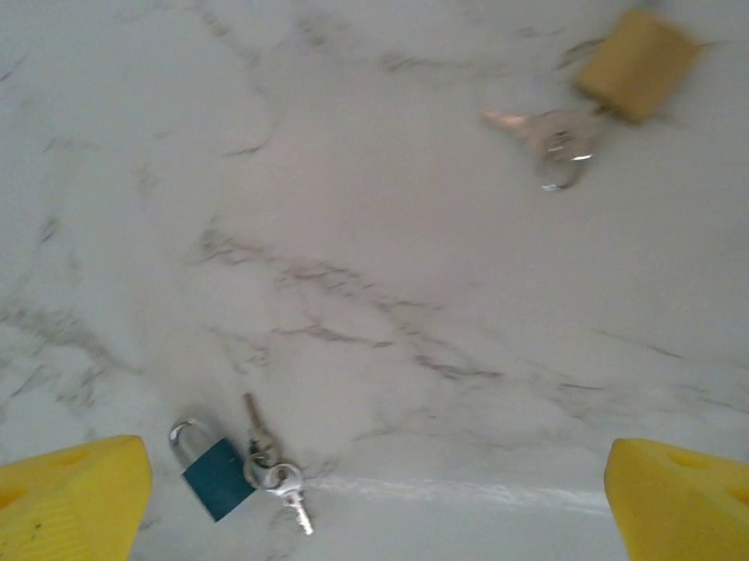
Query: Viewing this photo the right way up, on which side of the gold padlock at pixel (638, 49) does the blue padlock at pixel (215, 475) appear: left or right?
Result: Left
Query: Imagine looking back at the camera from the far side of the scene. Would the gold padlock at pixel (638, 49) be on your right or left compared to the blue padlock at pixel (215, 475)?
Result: Left
